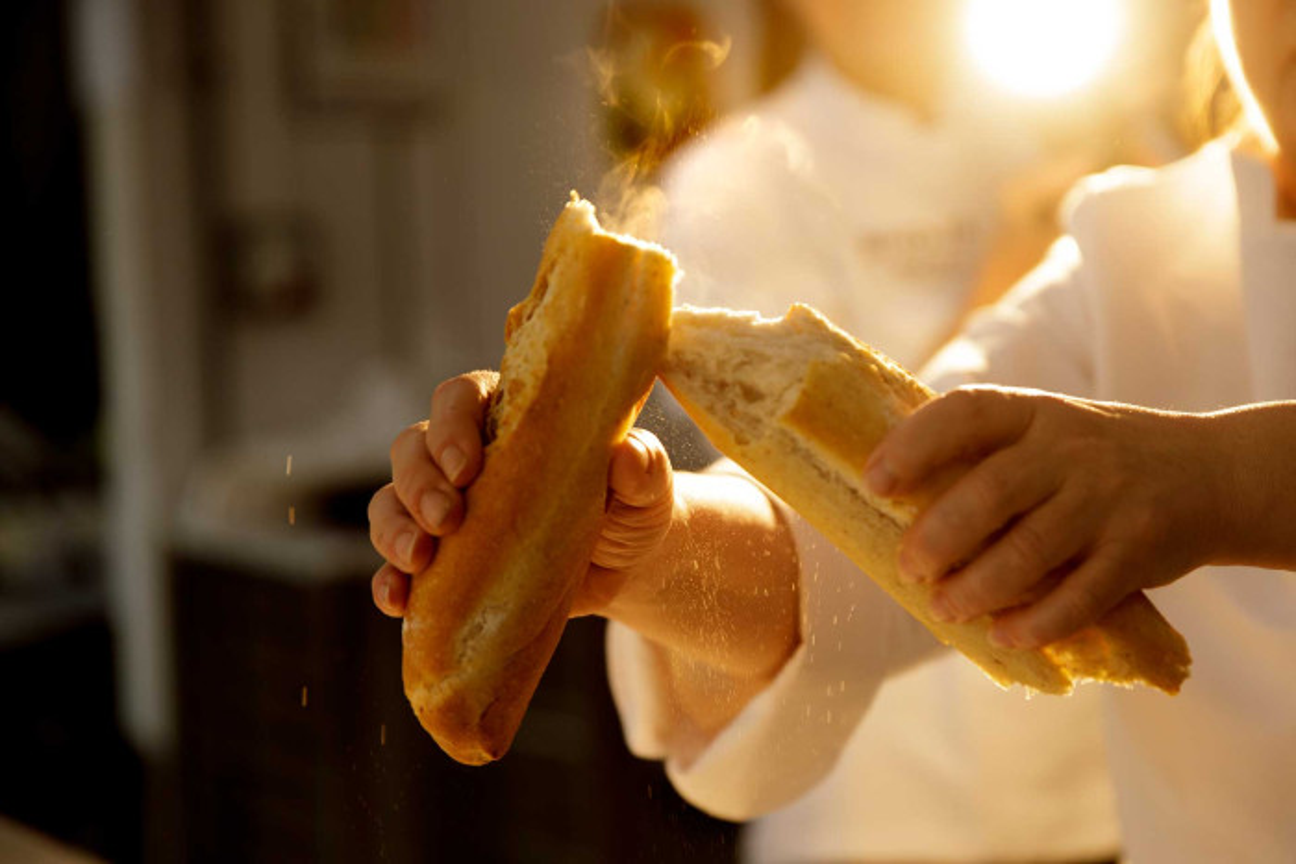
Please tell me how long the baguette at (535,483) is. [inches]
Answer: 7.9 inches.
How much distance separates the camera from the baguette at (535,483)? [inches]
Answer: 23.9 inches.
